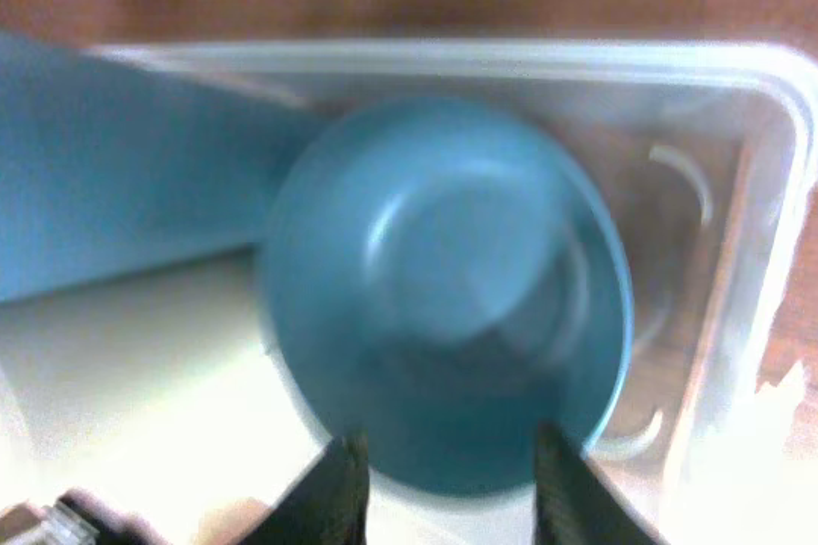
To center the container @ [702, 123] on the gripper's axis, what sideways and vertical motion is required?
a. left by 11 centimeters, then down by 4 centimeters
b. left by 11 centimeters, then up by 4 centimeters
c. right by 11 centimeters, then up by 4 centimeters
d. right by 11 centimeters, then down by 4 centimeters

c.

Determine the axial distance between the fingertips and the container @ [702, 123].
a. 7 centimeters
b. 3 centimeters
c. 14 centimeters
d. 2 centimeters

c.

